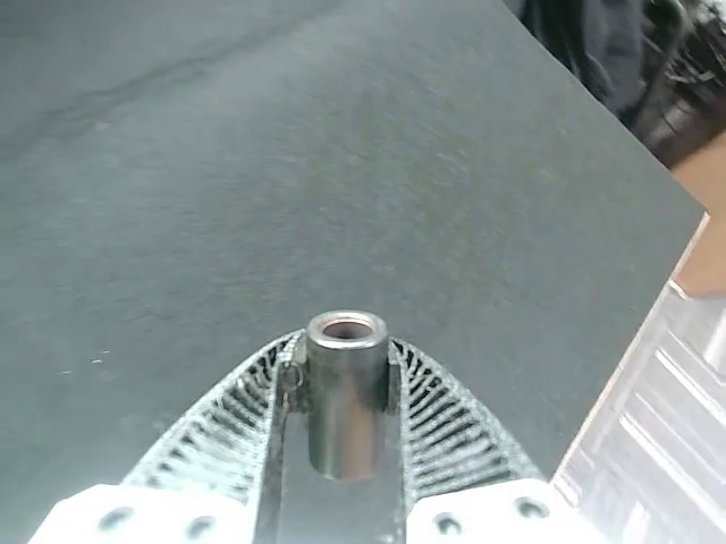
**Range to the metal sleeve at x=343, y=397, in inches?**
4.7 in

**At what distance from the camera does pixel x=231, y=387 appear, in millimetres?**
109 mm

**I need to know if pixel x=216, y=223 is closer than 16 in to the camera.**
yes

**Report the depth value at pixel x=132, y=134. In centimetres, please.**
27.4 cm

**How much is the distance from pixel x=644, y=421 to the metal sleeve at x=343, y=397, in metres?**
1.331 m

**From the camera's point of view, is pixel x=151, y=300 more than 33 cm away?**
no

